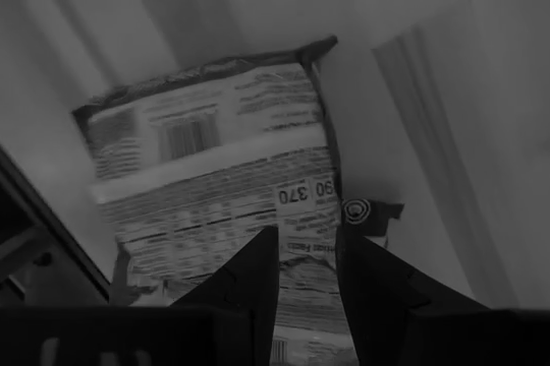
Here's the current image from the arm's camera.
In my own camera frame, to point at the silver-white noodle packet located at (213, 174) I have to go up.
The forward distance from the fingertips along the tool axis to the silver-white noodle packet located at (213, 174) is 1.7 cm.
